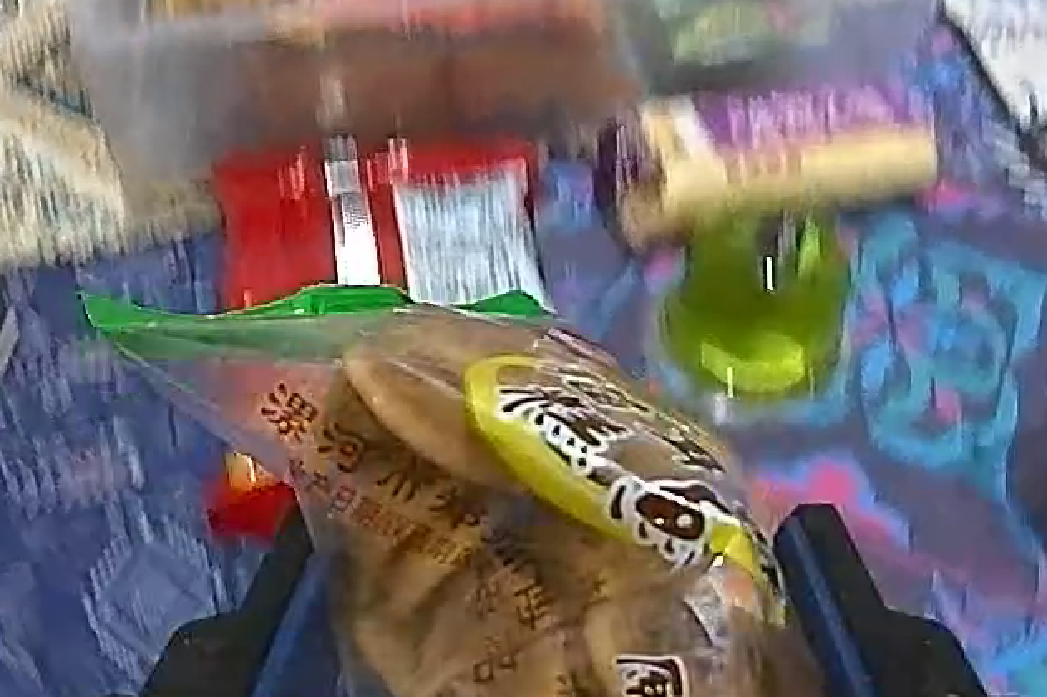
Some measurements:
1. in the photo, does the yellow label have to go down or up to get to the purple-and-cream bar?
Up.
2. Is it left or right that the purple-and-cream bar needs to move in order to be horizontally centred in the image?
Left.
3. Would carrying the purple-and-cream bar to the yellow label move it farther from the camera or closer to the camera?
Closer.
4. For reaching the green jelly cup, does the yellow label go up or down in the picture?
Up.
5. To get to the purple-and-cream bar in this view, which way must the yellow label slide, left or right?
Right.
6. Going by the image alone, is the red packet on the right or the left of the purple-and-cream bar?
Left.
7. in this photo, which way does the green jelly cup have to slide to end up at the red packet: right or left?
Left.
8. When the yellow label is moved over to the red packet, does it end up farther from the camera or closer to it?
Farther.
